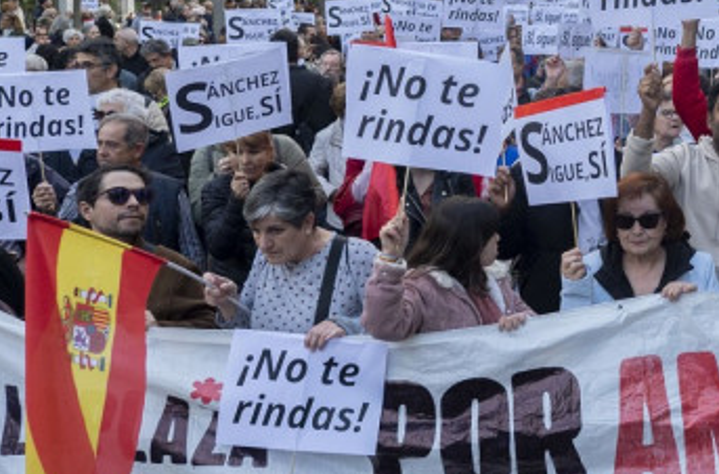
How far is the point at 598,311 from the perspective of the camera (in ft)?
14.4

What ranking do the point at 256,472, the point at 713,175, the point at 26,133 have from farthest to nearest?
the point at 26,133
the point at 713,175
the point at 256,472

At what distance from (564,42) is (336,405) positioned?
27.1 ft

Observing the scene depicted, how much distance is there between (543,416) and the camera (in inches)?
170

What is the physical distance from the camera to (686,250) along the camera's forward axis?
15.8 feet

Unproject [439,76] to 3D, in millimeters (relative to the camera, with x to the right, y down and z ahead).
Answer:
(283, -564, 5105)

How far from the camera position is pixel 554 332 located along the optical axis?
4349 millimetres

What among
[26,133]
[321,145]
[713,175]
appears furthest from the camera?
[321,145]

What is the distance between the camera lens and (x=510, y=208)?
6.29 meters

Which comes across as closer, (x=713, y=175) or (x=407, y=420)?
(x=407, y=420)

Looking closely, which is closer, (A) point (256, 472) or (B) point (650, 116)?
(A) point (256, 472)

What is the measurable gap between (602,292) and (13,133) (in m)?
3.47

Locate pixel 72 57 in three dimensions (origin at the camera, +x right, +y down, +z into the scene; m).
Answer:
(-1.89, -1.18, 10.01)

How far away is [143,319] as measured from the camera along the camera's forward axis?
172 inches

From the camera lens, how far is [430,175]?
652cm

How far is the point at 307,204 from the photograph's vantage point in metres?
4.83

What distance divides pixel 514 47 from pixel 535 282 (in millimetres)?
9163

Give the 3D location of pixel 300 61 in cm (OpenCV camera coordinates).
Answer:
(-50, -154, 1297)

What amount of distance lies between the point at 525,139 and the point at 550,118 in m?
0.14

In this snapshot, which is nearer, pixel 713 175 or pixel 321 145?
pixel 713 175

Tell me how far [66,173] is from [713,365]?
522 centimetres

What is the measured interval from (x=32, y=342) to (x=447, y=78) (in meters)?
1.72

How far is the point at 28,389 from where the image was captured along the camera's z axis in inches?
169
